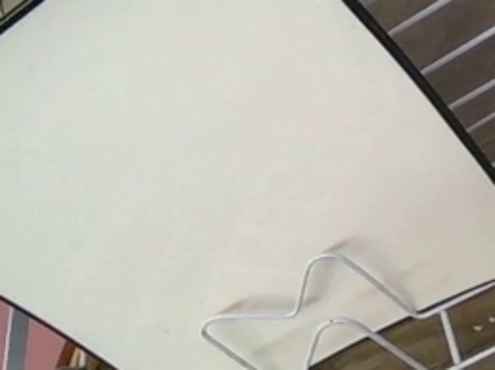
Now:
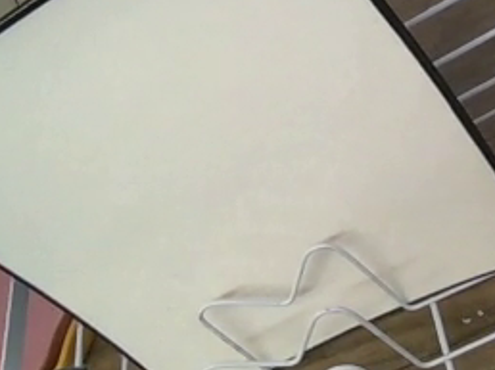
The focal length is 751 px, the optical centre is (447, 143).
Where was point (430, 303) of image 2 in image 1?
[440, 311]
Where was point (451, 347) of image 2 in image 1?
[463, 357]
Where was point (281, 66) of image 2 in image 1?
[271, 69]
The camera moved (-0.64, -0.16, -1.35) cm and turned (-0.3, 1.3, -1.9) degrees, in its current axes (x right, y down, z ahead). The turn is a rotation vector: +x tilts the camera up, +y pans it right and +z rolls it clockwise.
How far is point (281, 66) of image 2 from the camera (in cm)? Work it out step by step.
Same point in image 1: (271, 69)
Lens distortion: small
Without the rotation = (271, 69) rotated by (0.3, -1.3, 1.9) degrees = (255, 58)
Disparity in x = 255 - 281 = -26 px
Pixels from centre = 255 - 447 = -192 px
Depth = (focal length * move right - pixels from centre * move ahead) / disparity = (751 * (-0.64) - (-192) * (-1.35)) / (-26) = (-480.64 - 259.2) / (-26) = -739.84 / (-26) = 28.5 cm
